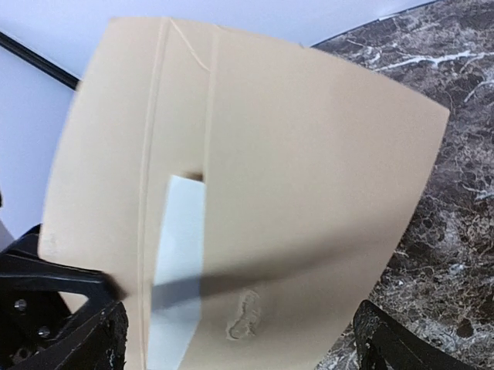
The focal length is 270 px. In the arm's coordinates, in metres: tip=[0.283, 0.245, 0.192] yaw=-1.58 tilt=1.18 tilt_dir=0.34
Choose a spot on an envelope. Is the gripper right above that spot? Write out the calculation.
Envelope: at (311, 150)
Where the gripper would land: (251, 321)
Error right in the image ≈ 0.049 m
Error up in the image ≈ 0.040 m
Image right, in the arm's axes = (cos(yaw), sin(yaw)) = (cos(-1.58), sin(-1.58)) = (-0.009, -1.000)
Image up, in the arm's axes = (-sin(yaw), cos(yaw)) = (1.000, -0.009)
Move = error right × image right + error up × image up = 0.049 × (-0.009, -1.000) + 0.040 × (1.000, -0.009) = (0.040, -0.049) m
Goal = tip + move = (0.283, 0.245) + (0.040, -0.049) = (0.323, 0.196) m
Length of the move = √(0.040² + (-0.049)²) = 0.063 m
Lined up (within 0.02 m)? 0.063 ≥ 0.02, so no
